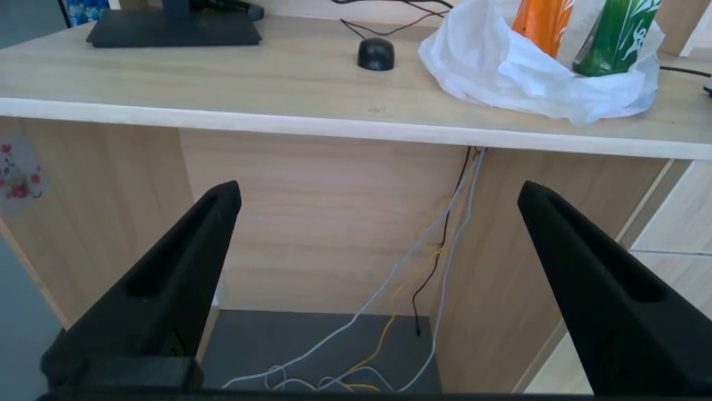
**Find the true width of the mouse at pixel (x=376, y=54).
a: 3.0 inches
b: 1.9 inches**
b

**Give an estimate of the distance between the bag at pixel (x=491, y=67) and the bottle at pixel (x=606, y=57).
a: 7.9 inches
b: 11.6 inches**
a

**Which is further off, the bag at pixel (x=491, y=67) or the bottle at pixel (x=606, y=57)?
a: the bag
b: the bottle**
b

